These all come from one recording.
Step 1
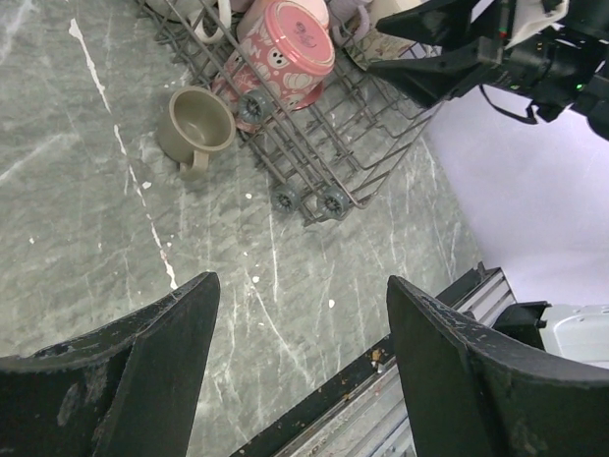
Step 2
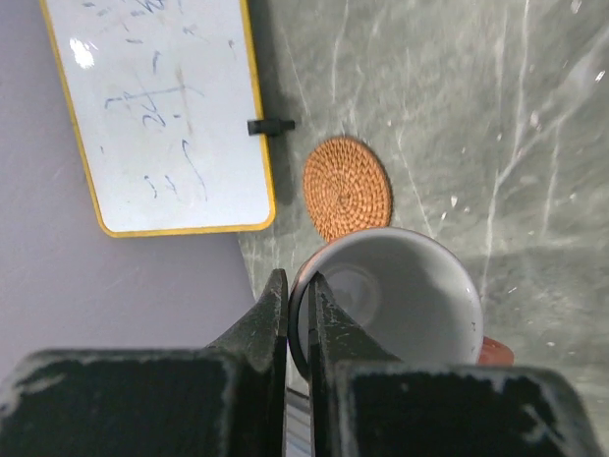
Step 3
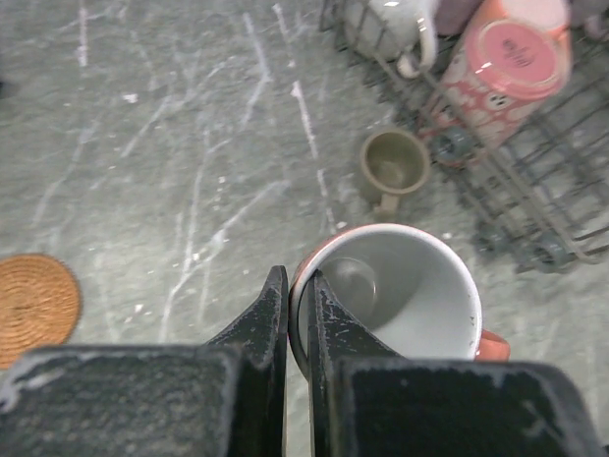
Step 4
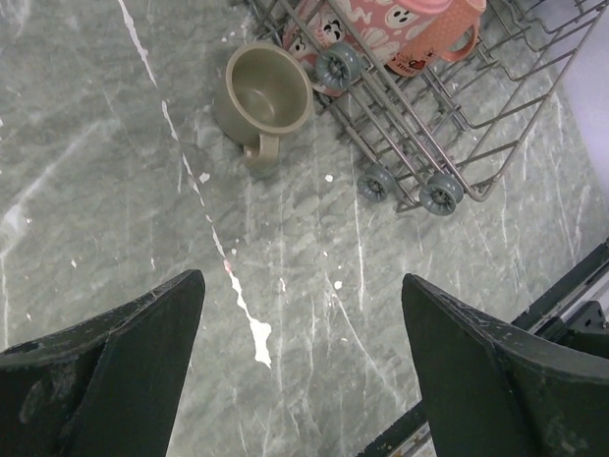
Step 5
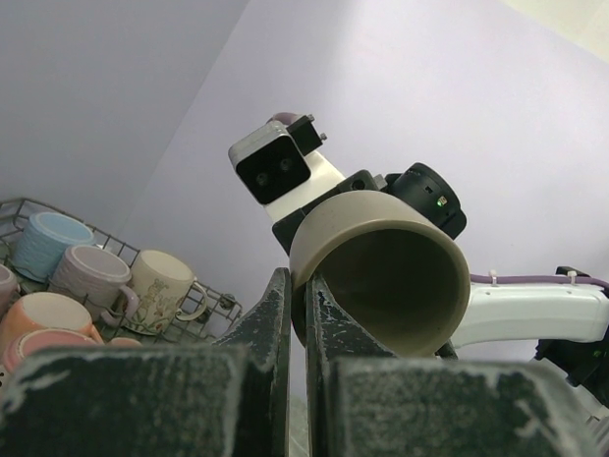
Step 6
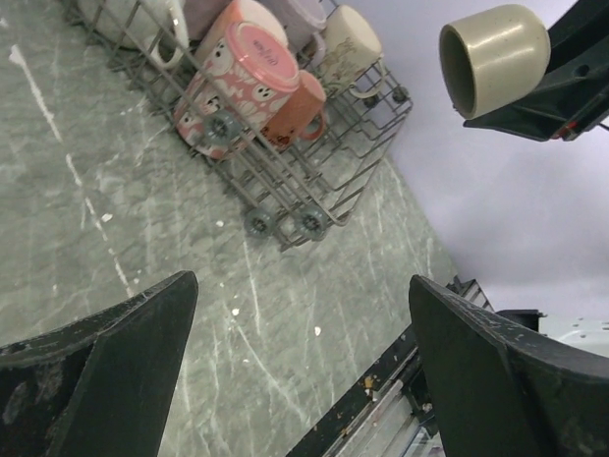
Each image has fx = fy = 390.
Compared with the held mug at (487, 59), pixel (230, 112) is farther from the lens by 0.118 meters.
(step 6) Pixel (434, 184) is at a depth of 0.789 meters.
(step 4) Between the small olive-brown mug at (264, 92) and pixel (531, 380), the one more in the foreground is pixel (531, 380).
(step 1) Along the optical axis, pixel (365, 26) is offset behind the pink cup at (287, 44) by 0.233 meters.
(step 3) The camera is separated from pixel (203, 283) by 0.355 meters.
